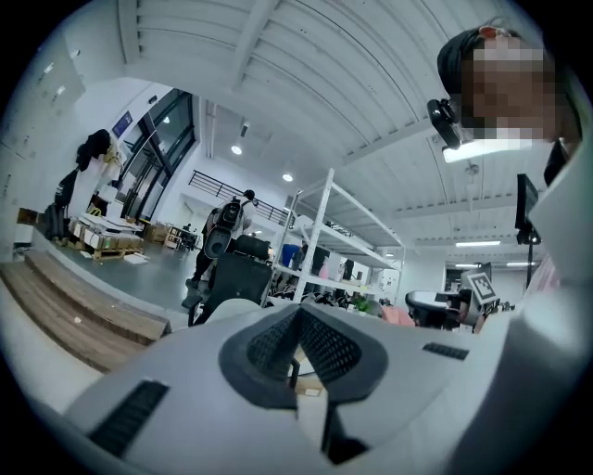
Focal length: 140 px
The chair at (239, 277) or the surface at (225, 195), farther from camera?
The surface at (225, 195)
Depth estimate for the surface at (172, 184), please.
400.3 cm
